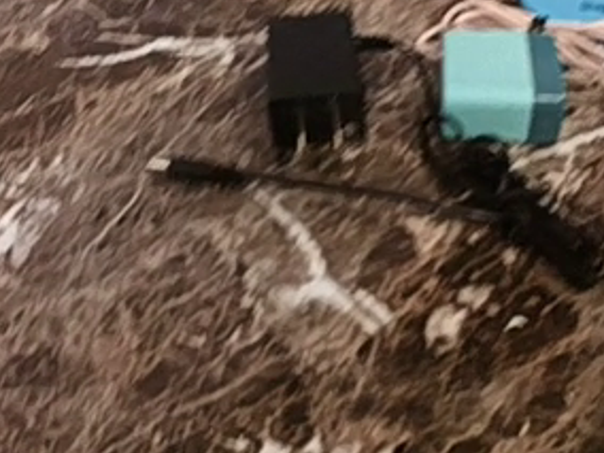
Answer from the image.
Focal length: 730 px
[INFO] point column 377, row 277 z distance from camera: 0.237 m
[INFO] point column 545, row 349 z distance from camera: 0.216 m
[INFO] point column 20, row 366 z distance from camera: 0.226 m
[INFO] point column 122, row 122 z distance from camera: 0.288 m
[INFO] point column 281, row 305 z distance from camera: 0.233 m
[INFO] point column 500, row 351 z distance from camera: 0.217 m
